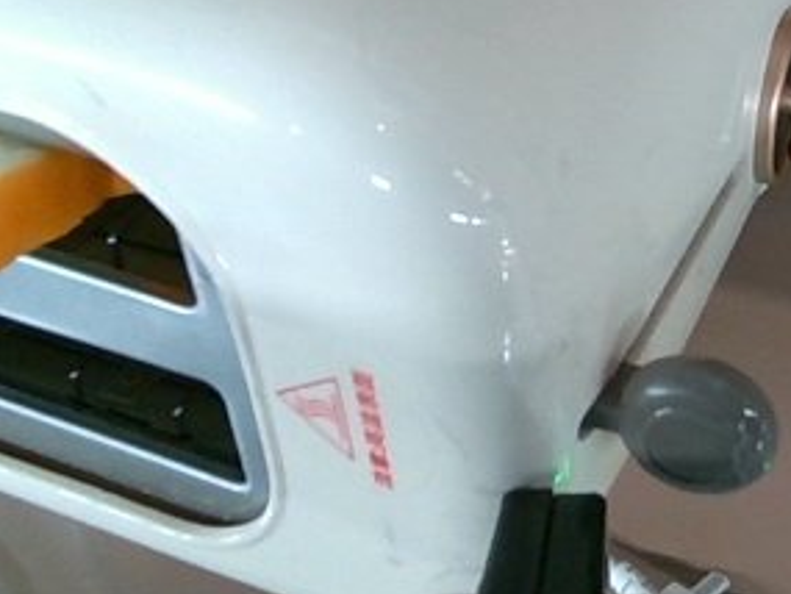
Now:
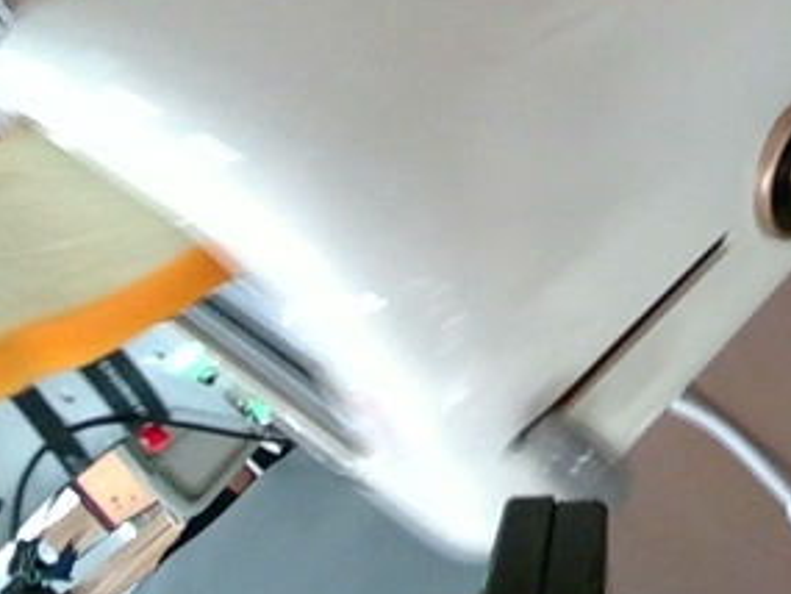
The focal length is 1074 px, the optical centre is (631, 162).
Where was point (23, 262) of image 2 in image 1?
out of view
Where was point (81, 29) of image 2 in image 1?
out of view
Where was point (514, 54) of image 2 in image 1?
out of view
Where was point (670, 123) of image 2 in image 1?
out of view
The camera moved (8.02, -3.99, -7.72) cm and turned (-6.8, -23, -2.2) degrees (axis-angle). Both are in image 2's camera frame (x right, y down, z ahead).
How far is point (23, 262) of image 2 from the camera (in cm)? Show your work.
Same point in image 1: out of view, so can't triangulate
Depth ≈ 25.1 cm
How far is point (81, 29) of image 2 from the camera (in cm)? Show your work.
Same point in image 1: out of view, so can't triangulate
Depth ≈ 28.1 cm
